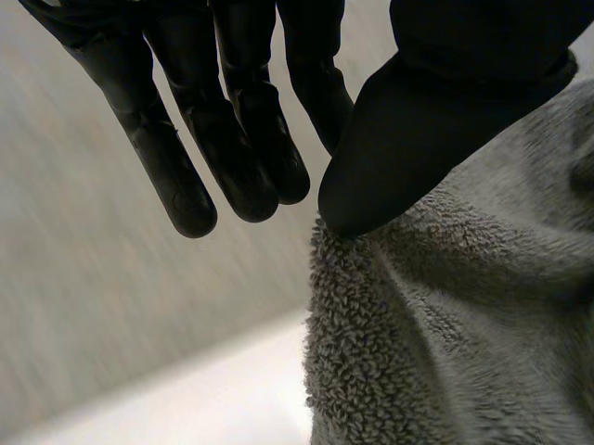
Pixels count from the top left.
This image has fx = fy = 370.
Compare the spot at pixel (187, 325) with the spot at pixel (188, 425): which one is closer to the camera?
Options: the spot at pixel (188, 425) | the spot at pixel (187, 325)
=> the spot at pixel (188, 425)
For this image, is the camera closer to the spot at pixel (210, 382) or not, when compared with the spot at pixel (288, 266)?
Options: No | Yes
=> Yes
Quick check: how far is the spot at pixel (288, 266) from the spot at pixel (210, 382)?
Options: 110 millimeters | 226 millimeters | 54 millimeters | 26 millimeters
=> 226 millimeters
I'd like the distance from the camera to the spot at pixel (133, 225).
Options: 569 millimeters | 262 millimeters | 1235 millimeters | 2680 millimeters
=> 569 millimeters
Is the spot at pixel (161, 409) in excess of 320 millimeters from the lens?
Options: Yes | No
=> Yes
